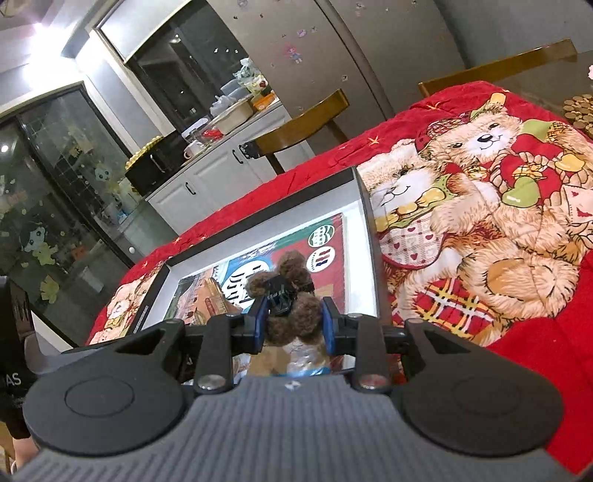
distance from camera to the spot at pixel x=283, y=142, in millimeters? Roughly is fine.
1027 millimetres.
Depth of the spot at pixel x=374, y=44 from the viewer, in millimeters? Roughly is fine.
967 millimetres.
Would you say the spot at pixel x=269, y=387 or the spot at pixel x=60, y=217 is farther from the camera?
The spot at pixel x=60, y=217.
Could you figure out which of the spot at pixel x=377, y=68 and the spot at pixel x=92, y=53 is farther away?
The spot at pixel x=92, y=53.
